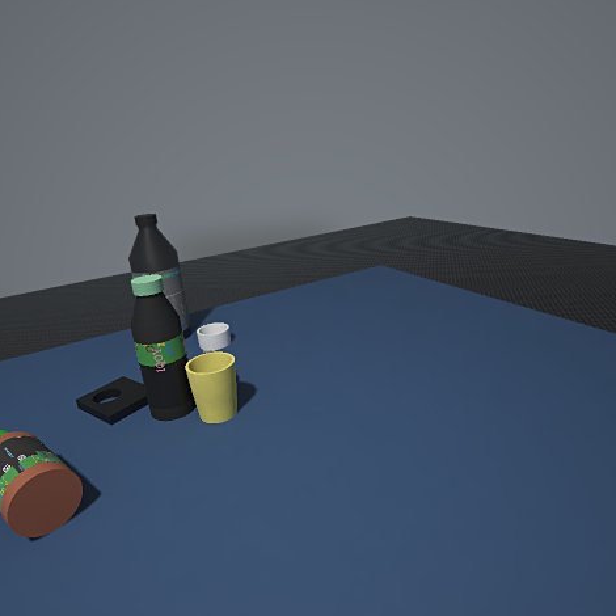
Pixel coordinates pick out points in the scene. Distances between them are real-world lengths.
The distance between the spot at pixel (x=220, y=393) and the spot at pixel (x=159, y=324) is 0.094 meters.
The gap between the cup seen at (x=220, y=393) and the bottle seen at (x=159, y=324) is 0.006 meters.
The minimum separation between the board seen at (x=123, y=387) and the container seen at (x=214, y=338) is 0.118 meters.
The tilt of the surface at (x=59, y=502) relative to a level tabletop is 90 deg.
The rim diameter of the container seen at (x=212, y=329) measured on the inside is 0.040 meters.
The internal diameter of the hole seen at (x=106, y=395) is 0.031 meters.
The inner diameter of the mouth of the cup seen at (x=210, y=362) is 0.045 meters.
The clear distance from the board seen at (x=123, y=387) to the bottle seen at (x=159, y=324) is 0.009 meters.
